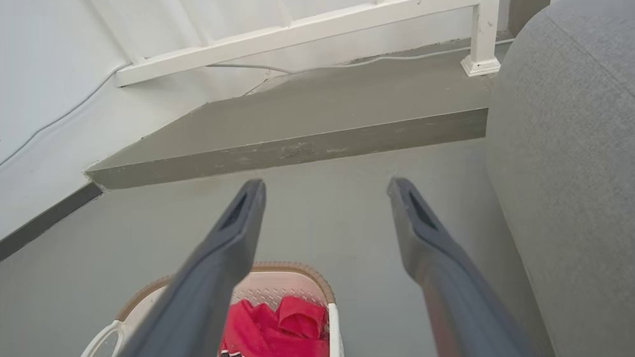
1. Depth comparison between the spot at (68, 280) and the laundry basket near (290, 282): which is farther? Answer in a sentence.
The spot at (68, 280) is further.
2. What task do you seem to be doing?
I seem to be putting clothes into a basket or taking them out of it.
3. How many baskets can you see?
There is one basket in view.
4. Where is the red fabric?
The red fabric is inside the white basket with the brown rim.
